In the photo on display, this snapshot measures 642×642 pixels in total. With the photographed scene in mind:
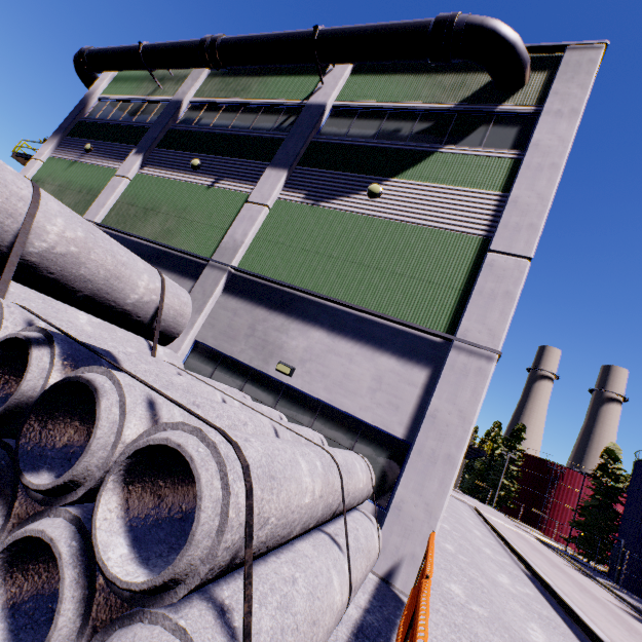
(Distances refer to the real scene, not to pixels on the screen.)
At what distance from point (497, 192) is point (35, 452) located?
34.5 feet

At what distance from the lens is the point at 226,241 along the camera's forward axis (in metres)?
11.1

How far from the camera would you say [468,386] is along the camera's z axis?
7095 mm

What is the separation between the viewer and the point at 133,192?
1442 centimetres

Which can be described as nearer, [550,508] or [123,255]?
[123,255]

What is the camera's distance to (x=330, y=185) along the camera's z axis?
10953 mm

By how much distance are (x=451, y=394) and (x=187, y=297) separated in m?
7.45

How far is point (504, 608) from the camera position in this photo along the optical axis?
29.5ft

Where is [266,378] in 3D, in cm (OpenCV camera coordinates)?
(-149, 159, 905)

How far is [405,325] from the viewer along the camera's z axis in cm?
812

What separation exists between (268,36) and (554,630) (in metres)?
21.9

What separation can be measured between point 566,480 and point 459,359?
69797mm

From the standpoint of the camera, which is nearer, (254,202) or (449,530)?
(254,202)

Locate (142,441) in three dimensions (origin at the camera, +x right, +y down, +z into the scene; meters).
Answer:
(-1.22, 0.82, 2.25)

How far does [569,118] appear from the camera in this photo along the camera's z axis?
350 inches

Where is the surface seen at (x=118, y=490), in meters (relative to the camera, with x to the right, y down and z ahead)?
(-1.41, 1.18, 2.29)

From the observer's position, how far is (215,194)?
12.6 meters

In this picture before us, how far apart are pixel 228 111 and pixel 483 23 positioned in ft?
34.0

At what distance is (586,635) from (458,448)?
9080 millimetres

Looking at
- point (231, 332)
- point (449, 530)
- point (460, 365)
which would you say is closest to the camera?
point (460, 365)

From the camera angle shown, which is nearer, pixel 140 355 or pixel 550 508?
pixel 140 355

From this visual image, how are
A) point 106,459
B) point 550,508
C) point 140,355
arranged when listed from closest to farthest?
point 106,459
point 140,355
point 550,508

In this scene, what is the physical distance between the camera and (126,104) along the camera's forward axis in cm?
1823
